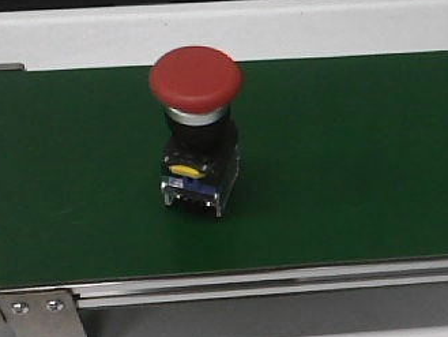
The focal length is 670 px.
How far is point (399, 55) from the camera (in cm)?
40.5
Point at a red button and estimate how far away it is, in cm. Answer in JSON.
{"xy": [195, 78], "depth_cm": 27.9}
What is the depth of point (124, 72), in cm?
39.1
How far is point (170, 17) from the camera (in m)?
0.533
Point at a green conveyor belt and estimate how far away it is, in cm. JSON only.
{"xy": [7, 179], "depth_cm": 34.4}
